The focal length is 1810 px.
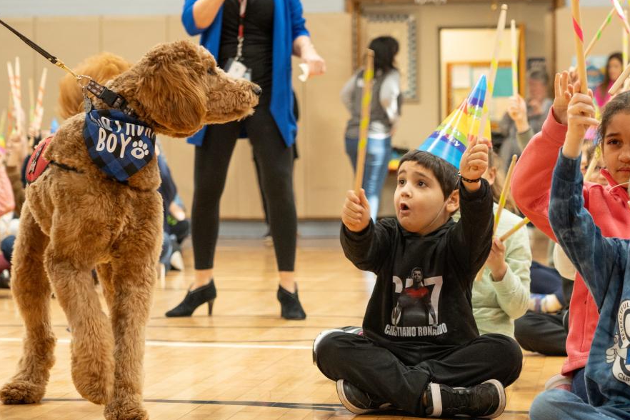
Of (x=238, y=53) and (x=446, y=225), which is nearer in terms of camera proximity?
(x=446, y=225)

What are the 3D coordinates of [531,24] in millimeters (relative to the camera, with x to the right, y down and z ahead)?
(2160, -1847, 18093)

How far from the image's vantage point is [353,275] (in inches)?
435

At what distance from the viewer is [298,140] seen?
17016 mm

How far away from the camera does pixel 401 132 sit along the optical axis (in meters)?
18.6

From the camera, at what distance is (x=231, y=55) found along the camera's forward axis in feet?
25.0

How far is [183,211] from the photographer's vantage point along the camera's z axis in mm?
13198

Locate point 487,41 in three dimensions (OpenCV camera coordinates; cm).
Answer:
(183, -178, 1923)

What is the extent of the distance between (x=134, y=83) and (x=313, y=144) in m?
12.6

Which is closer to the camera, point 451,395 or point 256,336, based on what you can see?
point 451,395

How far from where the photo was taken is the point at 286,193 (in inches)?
297

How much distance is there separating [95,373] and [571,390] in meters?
1.12

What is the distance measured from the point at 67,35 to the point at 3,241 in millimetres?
7261

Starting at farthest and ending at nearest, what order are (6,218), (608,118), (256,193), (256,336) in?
(256,193) > (6,218) > (256,336) > (608,118)

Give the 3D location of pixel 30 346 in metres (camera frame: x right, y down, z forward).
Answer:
(-0.77, 0.37, 4.91)

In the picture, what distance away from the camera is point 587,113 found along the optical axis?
11.1 ft

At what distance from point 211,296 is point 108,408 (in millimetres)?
3405

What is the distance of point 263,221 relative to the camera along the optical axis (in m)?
17.2

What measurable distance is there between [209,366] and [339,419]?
137 cm

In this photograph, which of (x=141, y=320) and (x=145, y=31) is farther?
(x=145, y=31)

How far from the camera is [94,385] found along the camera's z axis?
427cm

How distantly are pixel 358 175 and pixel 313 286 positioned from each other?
5.81m

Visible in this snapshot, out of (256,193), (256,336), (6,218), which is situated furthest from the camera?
(256,193)
